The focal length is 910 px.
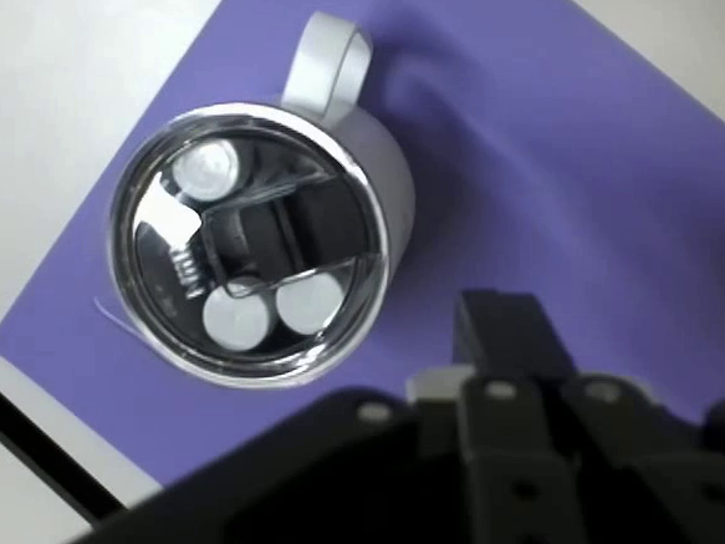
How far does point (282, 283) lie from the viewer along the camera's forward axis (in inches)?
10.83

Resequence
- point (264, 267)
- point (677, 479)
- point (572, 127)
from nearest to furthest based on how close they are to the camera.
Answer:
1. point (677, 479)
2. point (264, 267)
3. point (572, 127)

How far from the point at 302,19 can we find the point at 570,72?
10.2cm

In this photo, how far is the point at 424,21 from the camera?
13.32 inches

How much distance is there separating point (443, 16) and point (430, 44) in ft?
0.035

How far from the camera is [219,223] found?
0.276 meters

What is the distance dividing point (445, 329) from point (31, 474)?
0.202 m

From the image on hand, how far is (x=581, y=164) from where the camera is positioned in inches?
13.47

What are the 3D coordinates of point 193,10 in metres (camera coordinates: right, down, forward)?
(-0.066, -0.102, 0.351)

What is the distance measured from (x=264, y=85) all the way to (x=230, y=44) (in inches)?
0.81

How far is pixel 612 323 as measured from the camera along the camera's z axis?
0.354 metres

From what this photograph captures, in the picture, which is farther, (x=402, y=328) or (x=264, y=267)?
(x=402, y=328)

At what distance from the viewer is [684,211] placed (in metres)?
0.341

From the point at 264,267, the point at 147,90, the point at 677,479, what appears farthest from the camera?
the point at 147,90

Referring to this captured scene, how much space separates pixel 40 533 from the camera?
1.375 ft

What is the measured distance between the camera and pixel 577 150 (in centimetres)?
34.1

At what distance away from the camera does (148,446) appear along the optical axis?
15.65 inches

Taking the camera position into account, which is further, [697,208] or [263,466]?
[697,208]

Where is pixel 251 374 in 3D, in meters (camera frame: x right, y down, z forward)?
(-0.034, 0.031, 0.279)

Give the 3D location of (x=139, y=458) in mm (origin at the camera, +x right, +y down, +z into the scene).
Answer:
(-98, 82, 399)

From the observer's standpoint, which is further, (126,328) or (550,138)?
(126,328)

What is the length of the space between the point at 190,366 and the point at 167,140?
6.9cm

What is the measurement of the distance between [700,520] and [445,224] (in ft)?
0.864
